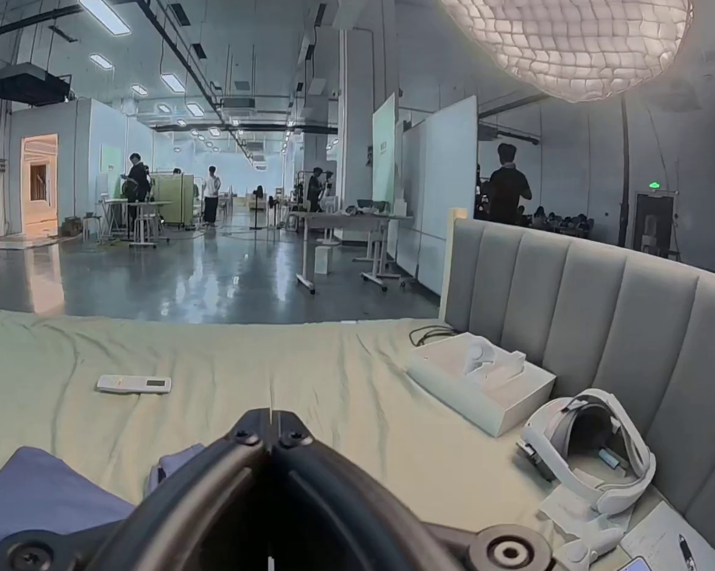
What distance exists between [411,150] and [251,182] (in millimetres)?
3911

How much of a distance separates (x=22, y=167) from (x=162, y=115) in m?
3.361

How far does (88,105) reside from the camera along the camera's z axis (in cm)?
482.8

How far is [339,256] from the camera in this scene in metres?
5.208

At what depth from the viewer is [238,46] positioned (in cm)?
581.8

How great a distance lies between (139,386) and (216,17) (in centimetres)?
732.3

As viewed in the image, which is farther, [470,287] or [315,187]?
[315,187]

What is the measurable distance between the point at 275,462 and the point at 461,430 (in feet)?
2.014

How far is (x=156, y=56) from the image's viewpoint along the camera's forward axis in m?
5.240

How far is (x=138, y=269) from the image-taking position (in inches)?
137.74

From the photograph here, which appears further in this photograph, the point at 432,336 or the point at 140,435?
the point at 432,336

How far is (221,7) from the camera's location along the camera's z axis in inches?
190.03

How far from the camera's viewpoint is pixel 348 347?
94.0 centimetres

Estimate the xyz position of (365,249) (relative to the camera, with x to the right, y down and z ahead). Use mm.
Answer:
(142, -596, 5880)

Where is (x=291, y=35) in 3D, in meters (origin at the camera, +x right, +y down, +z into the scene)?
(-1.070, -5.150, 5.840)

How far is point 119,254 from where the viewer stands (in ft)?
13.558

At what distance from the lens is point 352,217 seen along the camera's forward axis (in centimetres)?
334.7

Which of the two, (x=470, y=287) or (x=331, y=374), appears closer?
(x=331, y=374)

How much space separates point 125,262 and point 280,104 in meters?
5.150

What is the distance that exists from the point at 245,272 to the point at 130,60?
577.7 centimetres

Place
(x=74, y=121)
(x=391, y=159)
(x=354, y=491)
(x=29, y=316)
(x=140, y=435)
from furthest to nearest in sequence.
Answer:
(x=74, y=121), (x=391, y=159), (x=29, y=316), (x=140, y=435), (x=354, y=491)

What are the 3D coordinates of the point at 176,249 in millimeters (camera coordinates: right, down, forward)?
(-2715, -536, 4723)

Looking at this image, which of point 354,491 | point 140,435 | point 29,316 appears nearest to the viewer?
point 354,491
